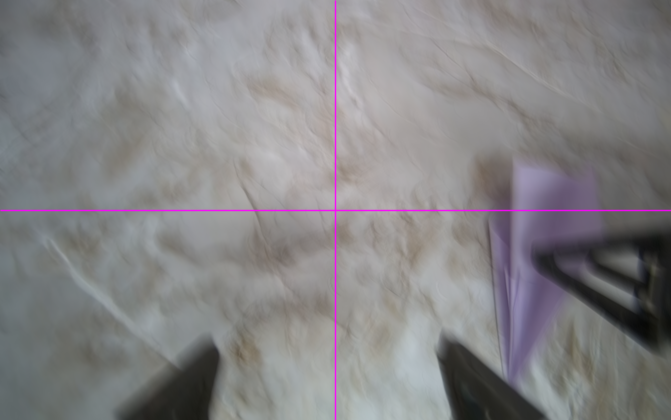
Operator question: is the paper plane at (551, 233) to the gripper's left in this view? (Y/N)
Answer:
N
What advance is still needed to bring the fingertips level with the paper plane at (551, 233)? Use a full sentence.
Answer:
The remaining forward travel before the fingers are even with the paper plane at (551, 233) is 133 millimeters.
